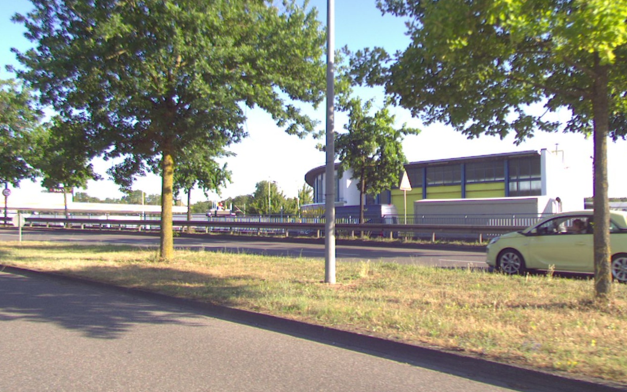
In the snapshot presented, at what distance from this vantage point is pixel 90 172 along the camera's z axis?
15223 mm

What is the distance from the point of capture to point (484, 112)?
6468 mm

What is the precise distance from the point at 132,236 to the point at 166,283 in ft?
74.1

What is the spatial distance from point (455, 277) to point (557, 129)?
339cm

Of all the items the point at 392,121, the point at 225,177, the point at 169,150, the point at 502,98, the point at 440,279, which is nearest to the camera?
the point at 502,98

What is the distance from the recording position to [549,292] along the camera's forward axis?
745cm

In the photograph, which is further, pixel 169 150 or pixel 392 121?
pixel 392 121

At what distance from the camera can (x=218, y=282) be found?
992 cm

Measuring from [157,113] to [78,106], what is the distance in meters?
2.10

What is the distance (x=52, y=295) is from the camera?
31.7 ft

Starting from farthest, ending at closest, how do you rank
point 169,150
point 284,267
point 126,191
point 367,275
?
point 126,191 > point 169,150 > point 284,267 > point 367,275

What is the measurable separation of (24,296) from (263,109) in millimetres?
7036

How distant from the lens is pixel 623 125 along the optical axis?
14008mm

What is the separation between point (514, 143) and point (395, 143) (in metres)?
14.2

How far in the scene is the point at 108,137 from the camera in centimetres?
1403

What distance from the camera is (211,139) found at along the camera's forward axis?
1362 centimetres

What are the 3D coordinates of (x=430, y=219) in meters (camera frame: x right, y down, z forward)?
(5.67, 1.08, 23.43)

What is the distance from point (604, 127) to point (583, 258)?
422cm

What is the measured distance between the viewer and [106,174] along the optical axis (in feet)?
52.5

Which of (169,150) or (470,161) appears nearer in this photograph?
(169,150)

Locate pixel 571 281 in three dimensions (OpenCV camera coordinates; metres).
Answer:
(4.63, 1.48, 8.45)

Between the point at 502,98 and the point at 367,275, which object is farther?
the point at 367,275

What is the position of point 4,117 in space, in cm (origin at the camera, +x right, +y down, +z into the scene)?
(-1287, -320, 2201)
